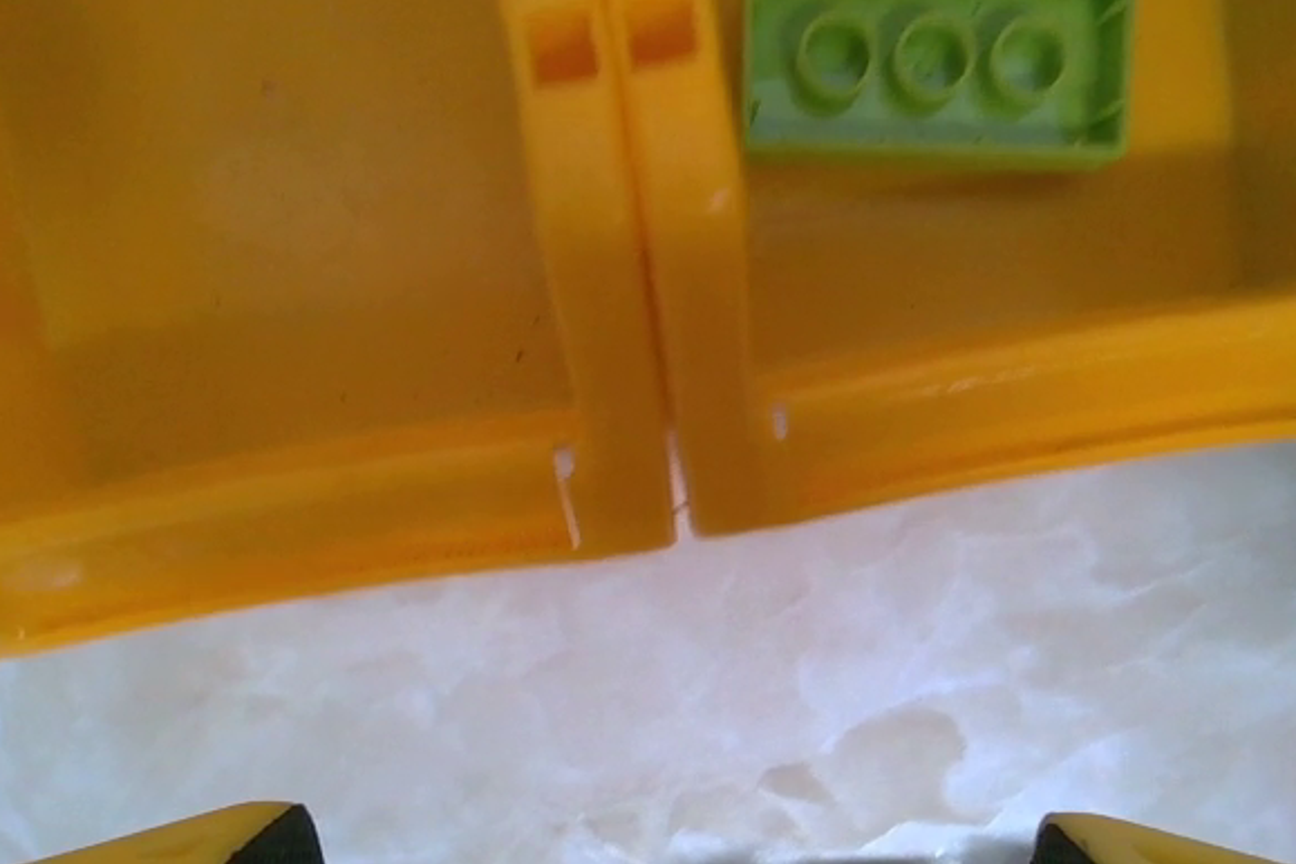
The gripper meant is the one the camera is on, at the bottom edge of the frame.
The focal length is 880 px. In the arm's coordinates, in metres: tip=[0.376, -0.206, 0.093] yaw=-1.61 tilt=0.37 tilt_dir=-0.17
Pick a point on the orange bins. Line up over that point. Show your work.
Orange bins: at (301, 513)
Going straight down, the gripper lands at: (649, 670)
Error right in the image ≈ -0.051 m
Error up in the image ≈ 0.034 m
Image right, in the arm's axes = (cos(yaw), sin(yaw)) = (cos(-1.61), sin(-1.61)) = (-0.039, -0.999)
Image up, in the arm's axes = (-sin(yaw), cos(yaw)) = (0.999, -0.039)
Move = error right · image right + error up · image up = -0.051 · (-0.039, -0.999) + 0.034 · (0.999, -0.039) = (0.036, 0.050) m
New position = tip + move = (0.376, -0.206) + (0.036, 0.050) = (0.412, -0.156) m
Length of the move = √(0.036² + 0.050²) = 0.062 m
Lined up before the move (within 0.02 m)? 0.062 ≥ 0.02, so no
